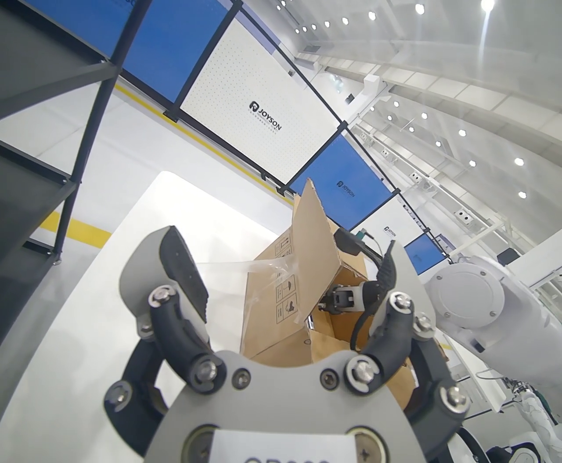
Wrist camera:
depth gap pixel column 289, row 79 vs the box at pixel column 281, row 297 (meters) = 1.69
pixel column 308, row 106 camera distance (meters) = 2.23
measured distance the box at pixel column 281, row 297 to pixel column 308, row 106 (meters) = 2.39
pixel column 131, row 196 farther than pixel column 157, row 320 by (meters) = 1.13
pixel column 424, row 116 observed depth (meters) = 6.98
nearest pick (pixel column 271, row 129, pixel column 450, row 46) = pixel column 271, row 129
true distance pixel column 450, row 46 to pixel column 424, row 116 (meters) = 2.25
